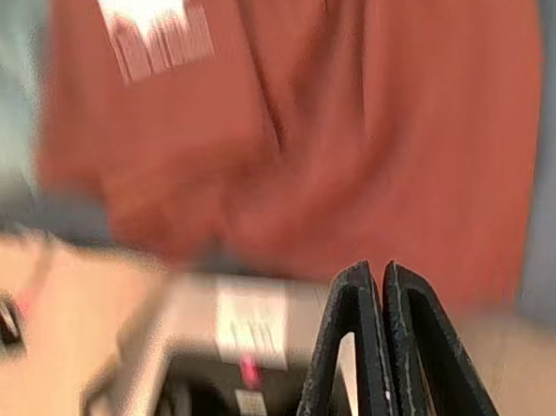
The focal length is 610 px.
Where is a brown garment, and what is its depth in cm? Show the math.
Location: (324, 147)
Opposite edges: (46, 86), (537, 129)
Span in pixels = √((537 - 46)² + (129 - 86)²) = 493 px
Real span ≈ 36.0 cm
Distance from the camera = focal length · real span / span in pixels = 610 · 36.0 / 493 = 44.5 cm
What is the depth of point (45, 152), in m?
0.47
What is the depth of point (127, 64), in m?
0.44
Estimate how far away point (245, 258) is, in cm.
49.1
